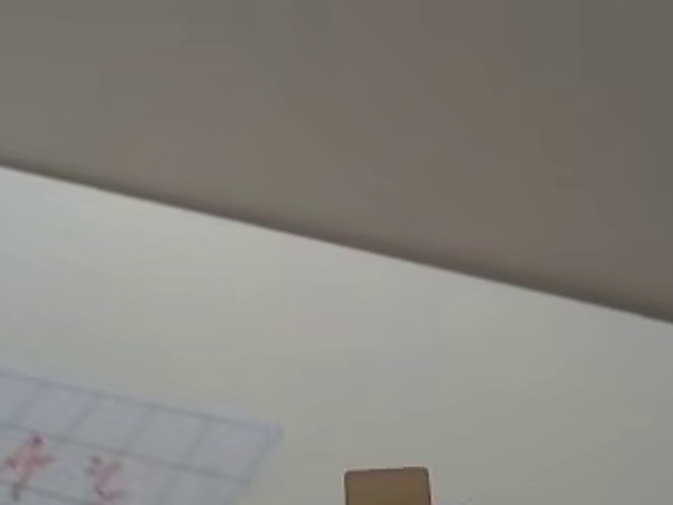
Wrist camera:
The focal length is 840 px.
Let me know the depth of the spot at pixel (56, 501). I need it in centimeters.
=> 30.2 centimeters
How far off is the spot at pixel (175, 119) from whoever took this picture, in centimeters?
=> 47.5 centimeters
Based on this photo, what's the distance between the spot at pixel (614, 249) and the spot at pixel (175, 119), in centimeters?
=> 24.7 centimeters
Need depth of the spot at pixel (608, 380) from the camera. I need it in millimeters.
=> 376 millimeters
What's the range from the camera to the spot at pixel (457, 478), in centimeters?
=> 32.1 centimeters
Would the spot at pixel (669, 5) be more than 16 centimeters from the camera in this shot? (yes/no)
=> Yes
